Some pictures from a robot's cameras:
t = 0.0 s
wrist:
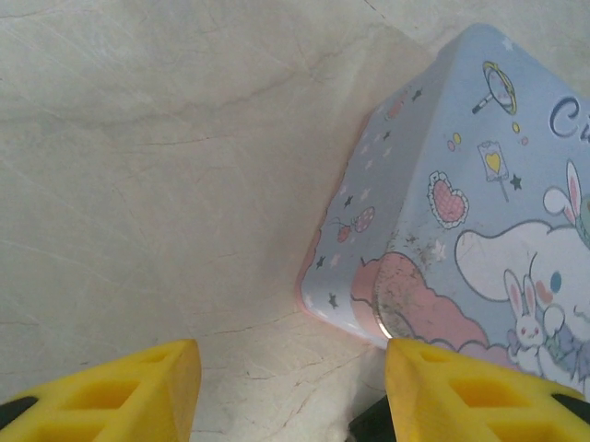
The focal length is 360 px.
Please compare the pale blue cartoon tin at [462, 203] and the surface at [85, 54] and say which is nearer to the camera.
pale blue cartoon tin at [462, 203]
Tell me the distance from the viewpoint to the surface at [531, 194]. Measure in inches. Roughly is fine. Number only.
5
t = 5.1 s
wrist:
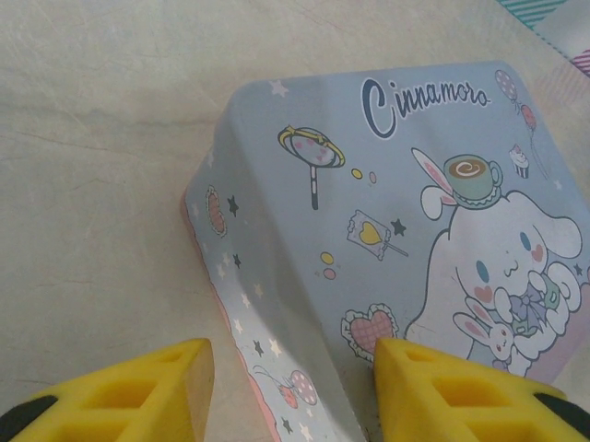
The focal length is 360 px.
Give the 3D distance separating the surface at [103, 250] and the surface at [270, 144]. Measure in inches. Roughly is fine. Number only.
3
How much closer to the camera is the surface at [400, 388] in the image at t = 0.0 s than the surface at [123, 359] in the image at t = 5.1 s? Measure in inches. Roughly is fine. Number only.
2
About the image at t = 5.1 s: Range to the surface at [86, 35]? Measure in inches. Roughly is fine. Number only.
7
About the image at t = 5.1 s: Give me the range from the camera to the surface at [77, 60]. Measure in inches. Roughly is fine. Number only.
6
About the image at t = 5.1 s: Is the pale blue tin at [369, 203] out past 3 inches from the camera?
yes
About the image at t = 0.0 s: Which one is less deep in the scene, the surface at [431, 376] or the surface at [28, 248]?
surface at [431, 376]
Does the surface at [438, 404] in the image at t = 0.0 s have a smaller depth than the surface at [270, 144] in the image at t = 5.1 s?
yes
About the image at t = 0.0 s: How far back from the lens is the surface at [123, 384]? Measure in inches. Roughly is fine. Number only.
3
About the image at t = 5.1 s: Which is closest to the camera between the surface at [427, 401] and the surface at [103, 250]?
surface at [427, 401]
